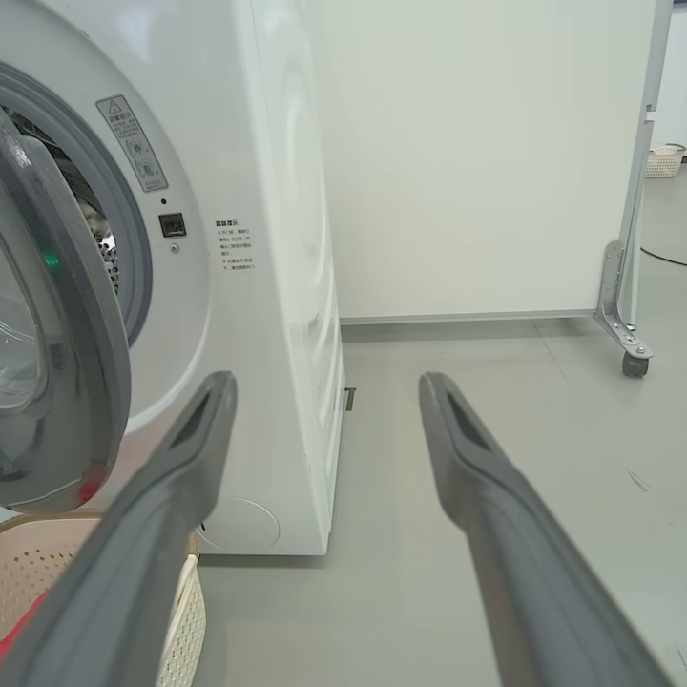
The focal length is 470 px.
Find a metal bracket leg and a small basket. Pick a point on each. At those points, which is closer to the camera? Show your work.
Metal bracket leg: pixel (637, 351), depth ≈ 89.7 cm
Small basket: pixel (18, 556), depth ≈ 56.6 cm
Comparison: 56.6 < 89.7
Closer: small basket
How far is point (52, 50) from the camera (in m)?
0.356
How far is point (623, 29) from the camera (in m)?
0.737
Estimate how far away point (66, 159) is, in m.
0.405
